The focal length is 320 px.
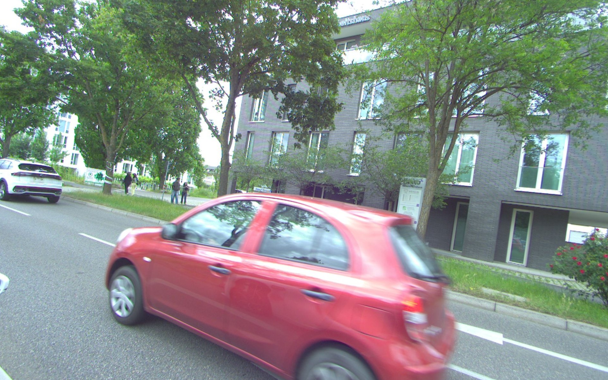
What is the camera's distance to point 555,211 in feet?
48.7

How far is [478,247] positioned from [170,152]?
1298 inches

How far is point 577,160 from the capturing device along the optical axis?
13529 millimetres

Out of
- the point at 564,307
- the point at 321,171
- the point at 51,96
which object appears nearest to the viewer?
the point at 564,307

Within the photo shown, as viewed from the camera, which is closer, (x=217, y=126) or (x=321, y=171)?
(x=217, y=126)

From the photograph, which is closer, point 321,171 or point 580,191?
point 580,191

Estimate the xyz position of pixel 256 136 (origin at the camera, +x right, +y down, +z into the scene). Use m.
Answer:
(-3.85, -4.09, 25.27)

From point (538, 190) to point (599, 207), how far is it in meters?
2.16

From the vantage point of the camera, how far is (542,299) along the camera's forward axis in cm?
606

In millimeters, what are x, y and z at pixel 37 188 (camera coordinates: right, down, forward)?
(-9505, -33, 11265)

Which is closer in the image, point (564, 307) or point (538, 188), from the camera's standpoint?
point (564, 307)

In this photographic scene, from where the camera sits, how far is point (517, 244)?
15.7m

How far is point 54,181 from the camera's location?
11.7 meters

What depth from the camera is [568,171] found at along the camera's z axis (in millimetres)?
13664

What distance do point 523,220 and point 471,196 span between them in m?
2.87

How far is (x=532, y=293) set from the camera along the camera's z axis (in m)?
6.82

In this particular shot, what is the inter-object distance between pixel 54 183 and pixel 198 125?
26.2 meters

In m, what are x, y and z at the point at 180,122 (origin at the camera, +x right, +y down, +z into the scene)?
(-13.15, -6.87, 33.80)

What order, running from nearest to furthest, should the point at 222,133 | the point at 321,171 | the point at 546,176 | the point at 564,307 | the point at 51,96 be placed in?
the point at 564,307
the point at 222,133
the point at 546,176
the point at 51,96
the point at 321,171

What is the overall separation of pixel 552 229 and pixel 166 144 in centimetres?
3304

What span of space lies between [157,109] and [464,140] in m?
14.5

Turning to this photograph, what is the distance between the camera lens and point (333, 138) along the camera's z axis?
20888 millimetres

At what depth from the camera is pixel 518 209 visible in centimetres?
1583
